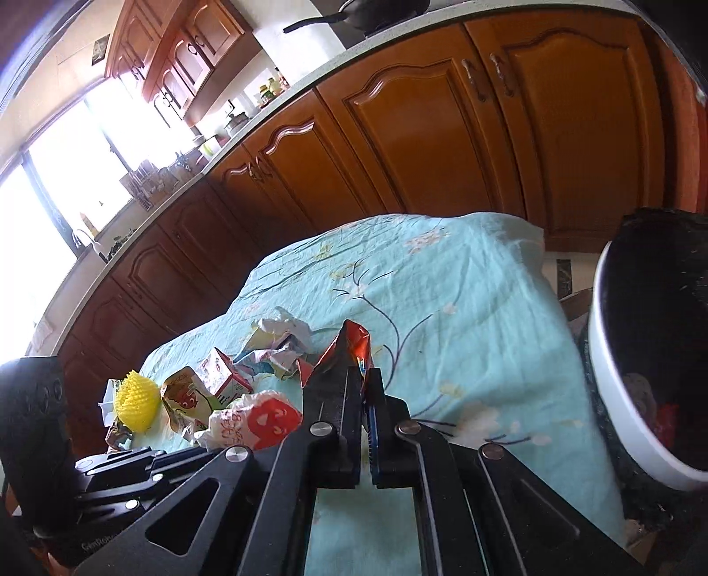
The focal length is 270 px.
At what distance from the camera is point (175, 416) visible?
8.71 inches

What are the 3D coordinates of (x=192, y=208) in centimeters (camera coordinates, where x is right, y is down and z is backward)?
(-87.1, -49.9, -116.2)

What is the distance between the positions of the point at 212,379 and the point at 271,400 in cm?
17.2

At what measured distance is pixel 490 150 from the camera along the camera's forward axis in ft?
1.802

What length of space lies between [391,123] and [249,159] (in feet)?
2.120

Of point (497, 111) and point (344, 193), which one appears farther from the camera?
point (344, 193)

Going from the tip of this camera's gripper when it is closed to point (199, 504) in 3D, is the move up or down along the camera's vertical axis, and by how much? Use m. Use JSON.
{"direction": "down", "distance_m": 0.018}

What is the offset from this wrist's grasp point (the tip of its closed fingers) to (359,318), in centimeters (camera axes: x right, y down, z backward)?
(-0.1, -2.3, -12.4)

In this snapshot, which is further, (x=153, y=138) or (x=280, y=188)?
(x=153, y=138)

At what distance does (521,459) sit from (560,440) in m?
0.024

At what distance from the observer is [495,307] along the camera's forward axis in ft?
0.604

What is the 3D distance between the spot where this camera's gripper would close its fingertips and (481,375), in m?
0.081

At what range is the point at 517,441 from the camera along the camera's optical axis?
11.7cm

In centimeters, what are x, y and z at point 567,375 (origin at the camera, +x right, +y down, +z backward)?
(12.3, 4.2, -12.3)

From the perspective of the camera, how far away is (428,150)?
0.640 metres

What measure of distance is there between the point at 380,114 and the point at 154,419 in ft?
2.797

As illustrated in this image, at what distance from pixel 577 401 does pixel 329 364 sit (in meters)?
0.139

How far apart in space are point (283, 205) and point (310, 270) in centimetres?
74.8

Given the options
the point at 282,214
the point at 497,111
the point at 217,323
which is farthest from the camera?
the point at 282,214

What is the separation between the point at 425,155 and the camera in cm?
65.6

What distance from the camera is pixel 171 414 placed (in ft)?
0.729

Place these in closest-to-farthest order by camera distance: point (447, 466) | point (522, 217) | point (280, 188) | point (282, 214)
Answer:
point (447, 466) < point (522, 217) < point (280, 188) < point (282, 214)

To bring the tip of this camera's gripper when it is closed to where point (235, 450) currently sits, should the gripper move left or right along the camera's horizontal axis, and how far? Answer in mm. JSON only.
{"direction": "left", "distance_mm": 39}

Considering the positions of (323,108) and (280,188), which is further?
(280,188)

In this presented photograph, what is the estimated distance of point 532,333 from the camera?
0.505 feet

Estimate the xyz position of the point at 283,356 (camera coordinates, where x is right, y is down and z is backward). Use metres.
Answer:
(-0.061, 0.041, -0.211)

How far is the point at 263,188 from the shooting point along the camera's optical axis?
3.501 feet
